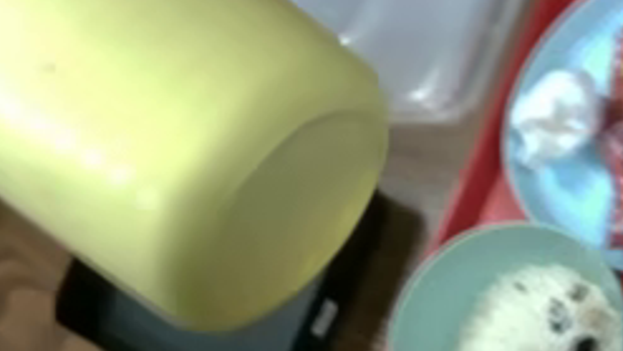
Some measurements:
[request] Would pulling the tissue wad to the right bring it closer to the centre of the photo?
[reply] no
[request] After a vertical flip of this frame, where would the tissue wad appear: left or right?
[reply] right
